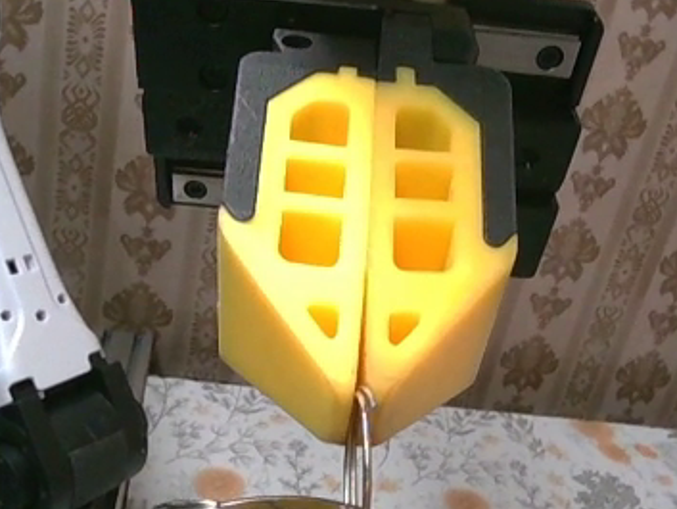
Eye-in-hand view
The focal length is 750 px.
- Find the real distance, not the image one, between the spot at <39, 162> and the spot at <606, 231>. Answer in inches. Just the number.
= 22.0
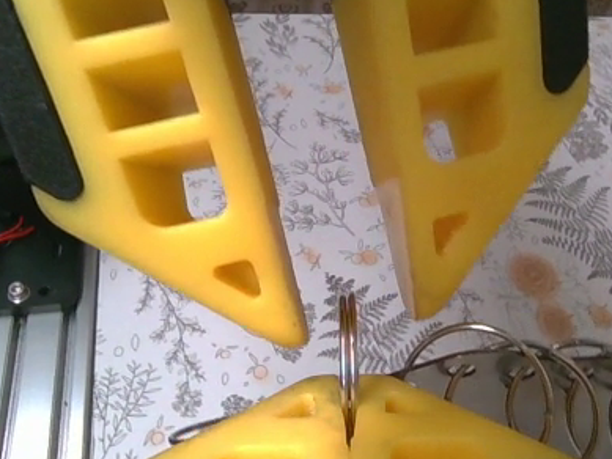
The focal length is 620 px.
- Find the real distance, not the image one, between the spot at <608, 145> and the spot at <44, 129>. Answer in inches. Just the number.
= 23.8
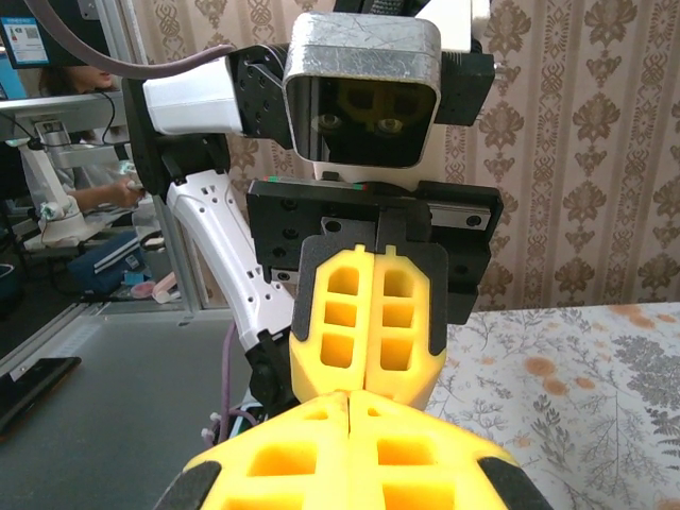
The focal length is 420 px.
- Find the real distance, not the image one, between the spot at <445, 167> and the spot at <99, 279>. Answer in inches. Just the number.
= 29.0
